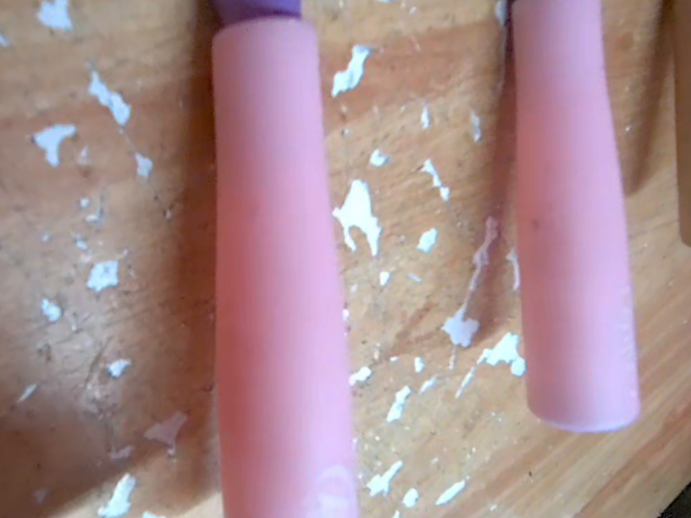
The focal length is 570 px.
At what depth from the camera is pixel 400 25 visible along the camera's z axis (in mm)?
132

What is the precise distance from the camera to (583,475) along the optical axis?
0.939ft

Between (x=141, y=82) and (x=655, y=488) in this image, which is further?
(x=655, y=488)

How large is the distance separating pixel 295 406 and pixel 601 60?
0.360 ft

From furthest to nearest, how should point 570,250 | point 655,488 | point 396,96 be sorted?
point 655,488 > point 570,250 > point 396,96

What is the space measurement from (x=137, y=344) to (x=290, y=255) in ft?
0.110

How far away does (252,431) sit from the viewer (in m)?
0.094

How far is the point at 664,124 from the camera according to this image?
244mm

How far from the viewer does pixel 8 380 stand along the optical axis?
83 mm

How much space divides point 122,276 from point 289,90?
40 mm

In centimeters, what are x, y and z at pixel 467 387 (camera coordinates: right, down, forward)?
(3.6, 3.8, 19.3)

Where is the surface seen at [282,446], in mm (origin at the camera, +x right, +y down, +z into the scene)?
(-11, 29, 94)

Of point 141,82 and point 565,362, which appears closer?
point 141,82

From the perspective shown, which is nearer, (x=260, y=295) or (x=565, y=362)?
(x=260, y=295)

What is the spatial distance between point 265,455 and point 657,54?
0.196 m

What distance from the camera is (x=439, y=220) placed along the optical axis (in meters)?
0.160

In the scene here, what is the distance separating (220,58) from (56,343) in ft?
0.171

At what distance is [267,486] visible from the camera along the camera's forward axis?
93mm

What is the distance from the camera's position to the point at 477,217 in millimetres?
172

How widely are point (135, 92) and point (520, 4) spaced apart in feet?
0.330

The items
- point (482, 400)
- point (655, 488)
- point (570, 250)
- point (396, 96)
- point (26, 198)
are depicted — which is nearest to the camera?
point (26, 198)

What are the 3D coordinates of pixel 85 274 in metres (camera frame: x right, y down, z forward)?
(-0.044, 0.002, 0.090)

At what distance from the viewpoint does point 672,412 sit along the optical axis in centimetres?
35.3
